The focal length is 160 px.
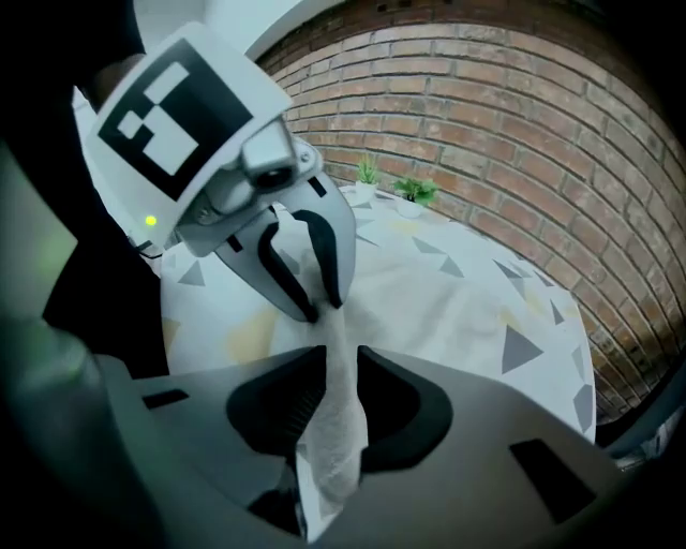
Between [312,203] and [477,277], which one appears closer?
[312,203]

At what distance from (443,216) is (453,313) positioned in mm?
338

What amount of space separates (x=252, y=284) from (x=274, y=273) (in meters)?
0.018

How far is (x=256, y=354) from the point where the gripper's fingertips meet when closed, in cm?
8.6

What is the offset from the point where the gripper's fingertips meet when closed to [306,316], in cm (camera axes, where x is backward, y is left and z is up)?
(-3.0, 2.7, 1.4)

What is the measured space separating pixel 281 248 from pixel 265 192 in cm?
18.1

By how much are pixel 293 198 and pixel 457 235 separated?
380 millimetres

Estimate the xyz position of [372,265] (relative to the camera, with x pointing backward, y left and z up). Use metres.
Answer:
(-0.235, -0.041, 0.009)

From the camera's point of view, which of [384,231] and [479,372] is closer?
[479,372]

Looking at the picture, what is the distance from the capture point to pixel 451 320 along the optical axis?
0.171 metres

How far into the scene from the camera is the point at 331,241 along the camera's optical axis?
12.3 cm

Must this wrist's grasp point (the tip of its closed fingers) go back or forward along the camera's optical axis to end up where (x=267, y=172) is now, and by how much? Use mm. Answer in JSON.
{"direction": "back", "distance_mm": 44}

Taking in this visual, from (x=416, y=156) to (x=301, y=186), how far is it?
17.08 inches

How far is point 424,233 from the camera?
322 millimetres

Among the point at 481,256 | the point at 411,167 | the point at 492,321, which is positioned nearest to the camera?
the point at 492,321

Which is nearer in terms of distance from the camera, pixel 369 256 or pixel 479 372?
pixel 479 372

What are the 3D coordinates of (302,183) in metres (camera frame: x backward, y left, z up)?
(-0.096, 0.027, 0.057)

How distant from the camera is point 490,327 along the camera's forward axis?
16.2 cm

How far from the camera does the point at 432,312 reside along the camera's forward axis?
0.585ft

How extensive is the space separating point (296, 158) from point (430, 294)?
0.209 meters

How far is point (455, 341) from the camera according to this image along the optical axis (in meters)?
0.151

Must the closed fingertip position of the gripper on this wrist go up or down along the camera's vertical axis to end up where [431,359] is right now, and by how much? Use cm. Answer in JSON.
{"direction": "down", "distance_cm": 3.4}

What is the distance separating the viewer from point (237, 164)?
6.3 cm

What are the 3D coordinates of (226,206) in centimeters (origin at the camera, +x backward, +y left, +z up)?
(-7.3, 6.4, 3.5)

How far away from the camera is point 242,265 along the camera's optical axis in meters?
0.100

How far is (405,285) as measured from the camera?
0.209 m

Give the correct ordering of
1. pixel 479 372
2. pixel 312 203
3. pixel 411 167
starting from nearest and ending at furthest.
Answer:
1. pixel 312 203
2. pixel 479 372
3. pixel 411 167
